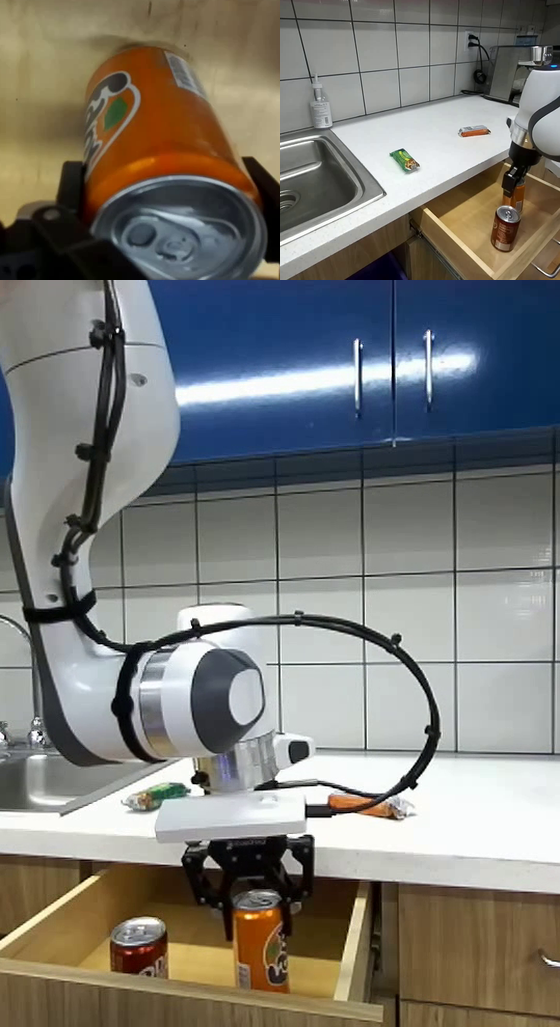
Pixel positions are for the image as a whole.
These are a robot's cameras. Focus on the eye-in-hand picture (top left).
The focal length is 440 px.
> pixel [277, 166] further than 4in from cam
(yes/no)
Yes
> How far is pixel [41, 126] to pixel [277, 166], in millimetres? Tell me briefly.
Straight-line distance, pixel [41, 126] to pixel [277, 166]: 137mm.
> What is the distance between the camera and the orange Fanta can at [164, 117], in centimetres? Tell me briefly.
The z-distance from the camera to the orange Fanta can at [164, 117] is 15.0cm.
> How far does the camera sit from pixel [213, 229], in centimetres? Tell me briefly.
Looking through the camera, pixel [213, 229] is about 13.5cm away.
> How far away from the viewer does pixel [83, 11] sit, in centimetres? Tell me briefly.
The z-distance from the camera to pixel [83, 11] is 22.6cm.
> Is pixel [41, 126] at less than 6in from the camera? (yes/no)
No
